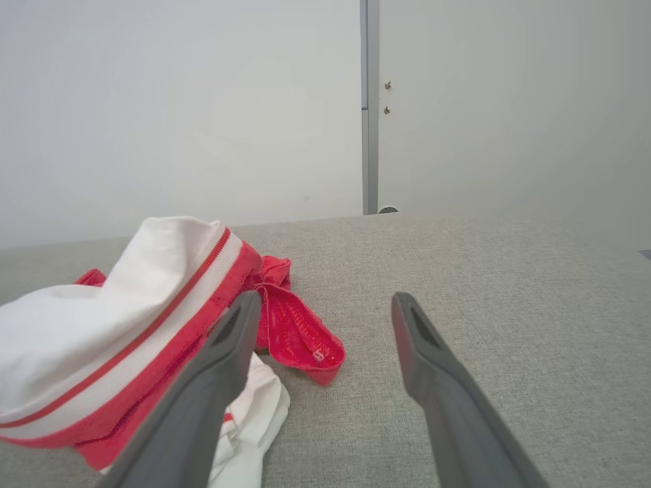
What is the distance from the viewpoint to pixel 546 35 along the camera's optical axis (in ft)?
1.652

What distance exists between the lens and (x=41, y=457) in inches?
6.90

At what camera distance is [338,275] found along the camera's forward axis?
0.954ft

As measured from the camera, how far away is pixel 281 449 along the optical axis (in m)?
0.175

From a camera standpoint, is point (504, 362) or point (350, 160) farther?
point (350, 160)

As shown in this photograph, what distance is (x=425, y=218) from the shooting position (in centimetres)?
38.4

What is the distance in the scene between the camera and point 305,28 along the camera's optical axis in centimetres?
45.8

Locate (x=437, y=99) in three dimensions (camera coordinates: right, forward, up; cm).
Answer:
(18.2, 54.4, 23.5)

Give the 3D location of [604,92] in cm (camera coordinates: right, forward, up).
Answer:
(47.5, 55.3, 25.8)

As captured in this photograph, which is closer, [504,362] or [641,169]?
[504,362]

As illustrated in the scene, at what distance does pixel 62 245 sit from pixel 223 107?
28.4 centimetres

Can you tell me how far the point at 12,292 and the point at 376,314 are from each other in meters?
0.343

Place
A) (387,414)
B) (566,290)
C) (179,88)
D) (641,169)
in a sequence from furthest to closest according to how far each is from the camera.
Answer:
(641,169) > (179,88) > (566,290) > (387,414)

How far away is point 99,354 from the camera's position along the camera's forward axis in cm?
13.5

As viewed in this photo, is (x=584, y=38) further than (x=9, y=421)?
Yes

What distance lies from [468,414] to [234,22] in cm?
52.8

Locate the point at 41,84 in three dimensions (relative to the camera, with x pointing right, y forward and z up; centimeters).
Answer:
(-40.7, 45.7, 22.9)

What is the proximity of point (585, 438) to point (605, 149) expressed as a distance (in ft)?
2.107

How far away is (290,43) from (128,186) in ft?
1.126

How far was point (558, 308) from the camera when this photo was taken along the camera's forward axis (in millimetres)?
248

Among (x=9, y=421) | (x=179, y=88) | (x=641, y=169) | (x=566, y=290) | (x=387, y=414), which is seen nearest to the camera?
(x=9, y=421)

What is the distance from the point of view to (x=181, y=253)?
14.8cm

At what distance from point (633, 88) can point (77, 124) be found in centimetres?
90.8
